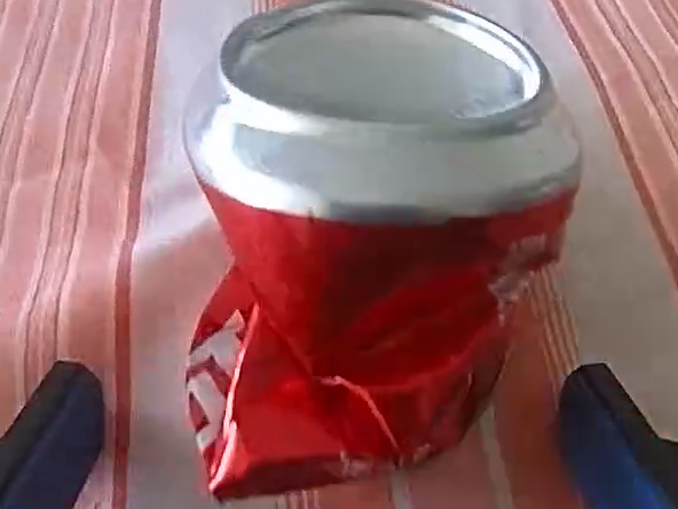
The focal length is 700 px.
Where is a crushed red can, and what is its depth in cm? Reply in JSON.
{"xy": [381, 239], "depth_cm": 8.1}
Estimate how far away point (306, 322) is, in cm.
8.4
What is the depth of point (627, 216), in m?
0.143
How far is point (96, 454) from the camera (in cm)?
10.7
